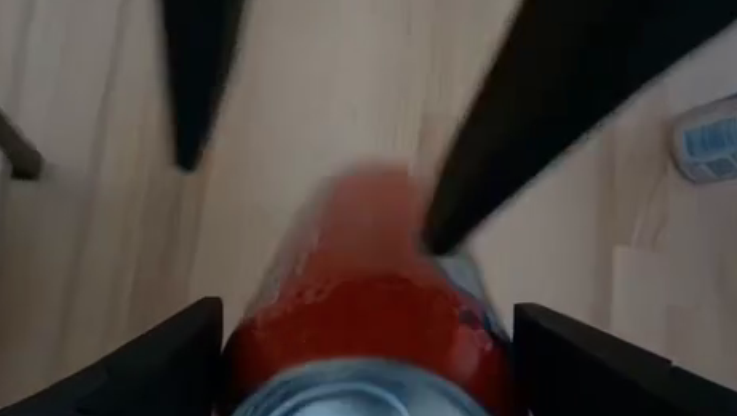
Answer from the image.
> please estimate depth for the surface at <518, 165>
(Unit: m) Round it.
0.08 m.
> What's the range from the camera to the surface at <363, 239>? (Unit: m) Round it.
0.11 m.
> For this image, is the camera closer to the surface at <469, 128> or not, when compared with the surface at <154, 245>? Reply YES or NO.
YES.
> Distance of the surface at <173, 268> relative to the surface at <469, 128>? (Unit: m) Round it.
0.18 m.
> camera to the surface at <251, 368> distance pls
(Unit: m) Round it.
0.09 m.
> Distance, the surface at <363, 239> to the surface at <251, 368>? (Unit: m) Round it.
0.04 m.
> Taking depth into account, what's the distance between the surface at <518, 165> and the surface at <515, 392>? (Unit: m) Round it.
0.04 m.
> Which is closer: the surface at <173, 268>, the surface at <515, 392>?
The surface at <515, 392>.
